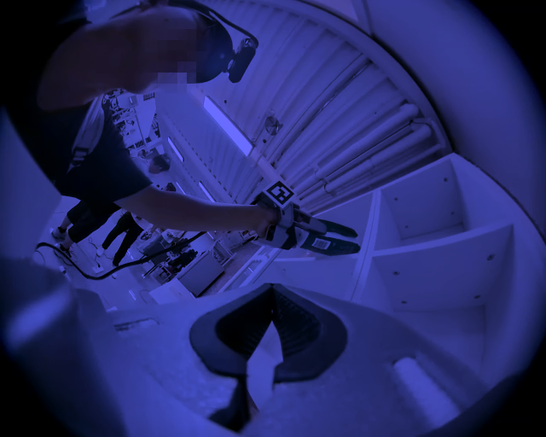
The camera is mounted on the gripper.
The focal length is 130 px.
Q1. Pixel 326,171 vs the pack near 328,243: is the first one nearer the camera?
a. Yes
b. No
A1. b.

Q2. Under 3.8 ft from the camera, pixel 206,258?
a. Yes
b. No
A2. b.

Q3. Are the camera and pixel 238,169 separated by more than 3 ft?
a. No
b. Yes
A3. b.

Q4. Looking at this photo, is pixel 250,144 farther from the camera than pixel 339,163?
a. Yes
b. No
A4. a.

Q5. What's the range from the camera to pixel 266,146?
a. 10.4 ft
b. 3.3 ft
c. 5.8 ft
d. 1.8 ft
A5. c.

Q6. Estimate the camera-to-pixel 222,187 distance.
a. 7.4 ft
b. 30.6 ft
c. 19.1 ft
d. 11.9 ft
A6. d.

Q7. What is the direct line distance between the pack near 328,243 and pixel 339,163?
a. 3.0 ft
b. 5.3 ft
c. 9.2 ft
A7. a.

